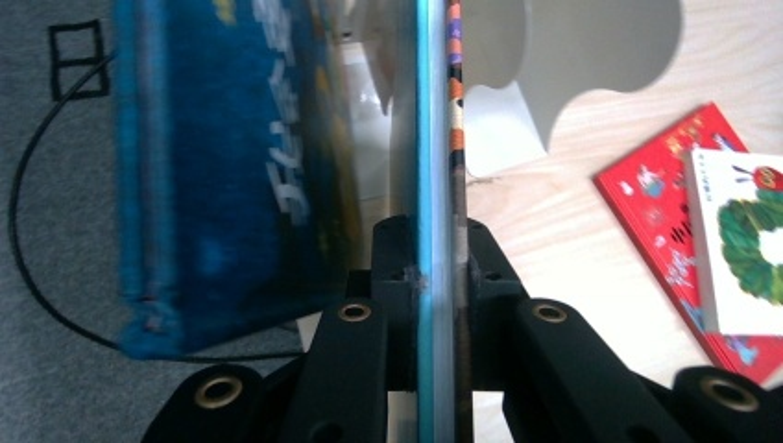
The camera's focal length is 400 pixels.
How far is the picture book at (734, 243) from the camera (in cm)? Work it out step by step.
True span ≈ 18.2 cm
Edge pixels: (734, 152), (734, 333)
Span in the image = 333 - 152 = 181 px
Depth = focal length · true span / span in the image = 400 · 18.2 / 181 = 40.2 cm
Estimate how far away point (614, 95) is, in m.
0.421
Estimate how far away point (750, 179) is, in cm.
40.1
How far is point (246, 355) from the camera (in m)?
0.930
